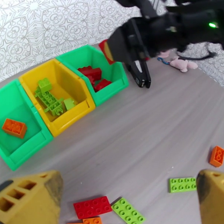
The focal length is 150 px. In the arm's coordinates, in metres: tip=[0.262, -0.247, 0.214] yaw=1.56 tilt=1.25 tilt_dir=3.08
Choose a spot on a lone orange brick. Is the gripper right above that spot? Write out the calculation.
Lone orange brick: pixel (14, 127)
Going straight down, the gripper lands at: (109, 207)
Error right in the picture ≈ -0.234 m
Error up in the picture ≈ 0.130 m
Picture right, in the arm's axes = (cos(yaw), sin(yaw)) = (cos(1.56), sin(1.56)) = (0.011, 1.000)
Picture up, in the arm's axes = (-sin(yaw), cos(yaw)) = (-1.000, 0.011)
Move = error right · picture right + error up · picture up = -0.234 · (0.011, 1.000) + 0.130 · (-1.000, 0.011) = (-0.133, -0.233) m
New position = tip + move = (0.262, -0.247) + (-0.133, -0.233) = (0.129, -0.480) m
Distance to move = √((-0.133)² + (-0.233)²) = 0.268 m
Lined up (within 0.02 m)? 0.268 ≥ 0.02, so no
